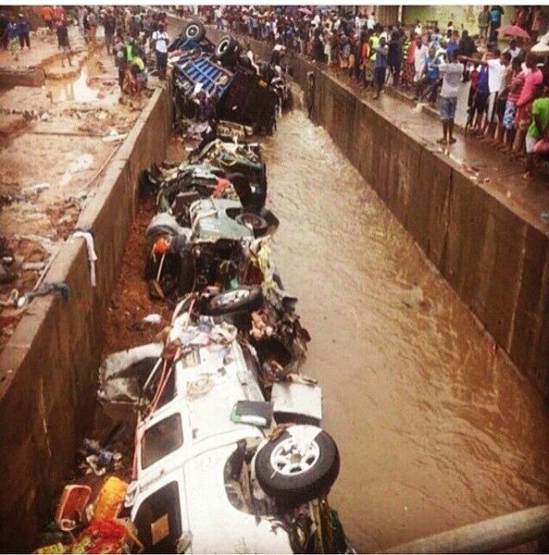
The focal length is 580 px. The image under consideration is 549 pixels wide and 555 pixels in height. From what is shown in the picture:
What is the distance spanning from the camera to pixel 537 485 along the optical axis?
689cm

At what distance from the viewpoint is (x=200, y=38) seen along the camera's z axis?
26.0 m

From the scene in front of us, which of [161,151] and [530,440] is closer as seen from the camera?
[530,440]

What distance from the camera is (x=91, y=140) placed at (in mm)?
14070

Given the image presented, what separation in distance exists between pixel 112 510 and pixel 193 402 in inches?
51.3

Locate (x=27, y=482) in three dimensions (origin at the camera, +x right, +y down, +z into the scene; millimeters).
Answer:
(-2034, 1687, 4805)

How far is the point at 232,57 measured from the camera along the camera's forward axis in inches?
822

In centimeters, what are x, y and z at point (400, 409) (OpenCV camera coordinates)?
(173, 181, 803)

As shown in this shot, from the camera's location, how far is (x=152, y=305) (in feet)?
31.2

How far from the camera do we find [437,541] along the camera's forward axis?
3.82 meters

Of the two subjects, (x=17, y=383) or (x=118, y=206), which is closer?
(x=17, y=383)

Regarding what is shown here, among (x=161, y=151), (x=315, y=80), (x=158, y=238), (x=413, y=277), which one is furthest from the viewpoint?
(x=315, y=80)

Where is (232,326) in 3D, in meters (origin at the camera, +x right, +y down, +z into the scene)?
(-0.48, 0.56, 6.71)

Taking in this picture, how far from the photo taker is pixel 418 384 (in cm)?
855

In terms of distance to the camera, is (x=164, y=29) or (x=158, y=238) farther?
(x=164, y=29)

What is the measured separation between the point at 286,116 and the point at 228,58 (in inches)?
225

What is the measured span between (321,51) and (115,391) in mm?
23801

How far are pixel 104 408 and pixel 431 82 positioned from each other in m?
13.9

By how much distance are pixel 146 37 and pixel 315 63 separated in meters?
9.59

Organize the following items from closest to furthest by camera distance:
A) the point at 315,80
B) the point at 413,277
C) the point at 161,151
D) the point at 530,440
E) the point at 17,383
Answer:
the point at 17,383
the point at 530,440
the point at 413,277
the point at 161,151
the point at 315,80

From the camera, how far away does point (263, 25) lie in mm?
37875

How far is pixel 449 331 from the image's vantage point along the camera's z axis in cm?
984

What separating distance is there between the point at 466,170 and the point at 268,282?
4.68 meters
